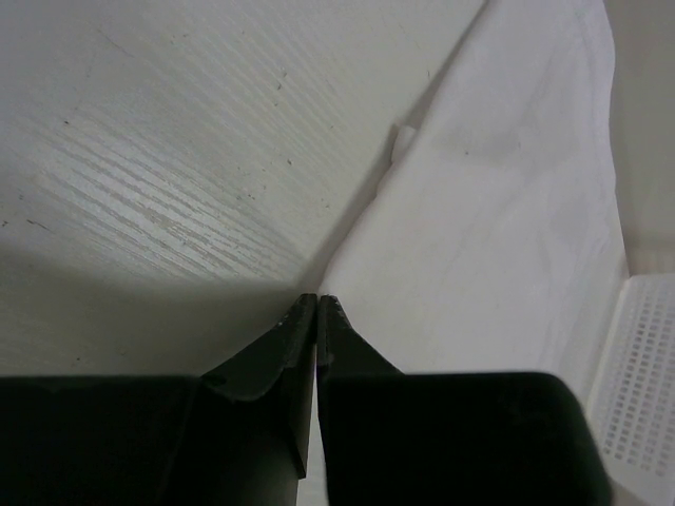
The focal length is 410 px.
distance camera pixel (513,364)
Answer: ~0.323 meters
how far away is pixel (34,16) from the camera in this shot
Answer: ~0.086 meters
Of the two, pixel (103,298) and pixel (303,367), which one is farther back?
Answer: Pixel (103,298)
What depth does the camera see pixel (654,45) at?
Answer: ~0.334 meters
